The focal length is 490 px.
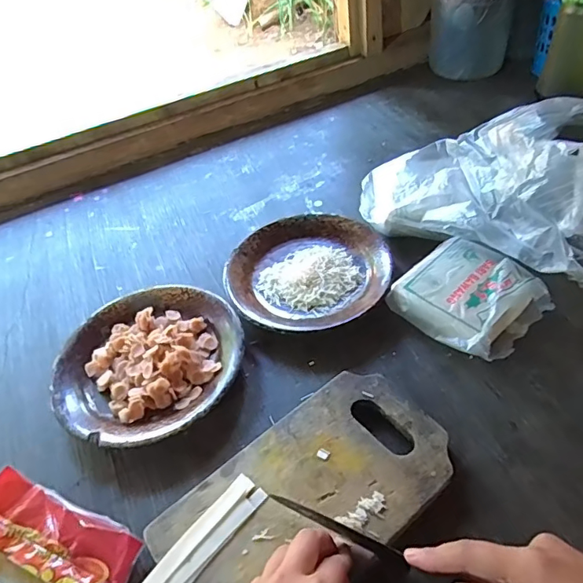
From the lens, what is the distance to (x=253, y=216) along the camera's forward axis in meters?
0.676

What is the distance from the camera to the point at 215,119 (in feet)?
2.728

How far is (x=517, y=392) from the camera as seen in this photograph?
454 millimetres

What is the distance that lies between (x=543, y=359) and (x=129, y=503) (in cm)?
40.0

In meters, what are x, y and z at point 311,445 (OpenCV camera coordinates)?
(0.017, 0.130, 0.426)

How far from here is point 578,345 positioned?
0.482 metres

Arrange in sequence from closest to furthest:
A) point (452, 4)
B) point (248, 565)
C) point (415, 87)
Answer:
1. point (248, 565)
2. point (452, 4)
3. point (415, 87)

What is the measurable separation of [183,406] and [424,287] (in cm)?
26.7

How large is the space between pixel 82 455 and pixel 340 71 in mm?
749

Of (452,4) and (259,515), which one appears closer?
(259,515)

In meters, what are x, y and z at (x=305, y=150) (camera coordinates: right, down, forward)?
(0.022, -0.225, 0.781)

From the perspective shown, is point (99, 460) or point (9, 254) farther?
point (9, 254)

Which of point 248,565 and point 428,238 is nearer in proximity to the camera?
point 248,565

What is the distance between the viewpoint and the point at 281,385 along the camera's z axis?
19.27 inches

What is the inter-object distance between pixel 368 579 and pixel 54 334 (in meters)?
0.418

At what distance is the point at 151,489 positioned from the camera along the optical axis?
43.8cm

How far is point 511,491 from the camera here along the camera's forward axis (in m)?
0.401

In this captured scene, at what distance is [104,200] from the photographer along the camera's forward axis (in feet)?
2.441

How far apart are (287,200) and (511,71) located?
529 millimetres

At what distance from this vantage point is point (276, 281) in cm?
56.5

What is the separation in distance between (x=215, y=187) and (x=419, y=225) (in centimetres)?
32.0

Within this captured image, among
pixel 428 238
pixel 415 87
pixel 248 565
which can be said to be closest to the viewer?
pixel 248 565

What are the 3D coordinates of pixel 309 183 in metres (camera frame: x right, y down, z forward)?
(0.027, -0.158, 0.713)
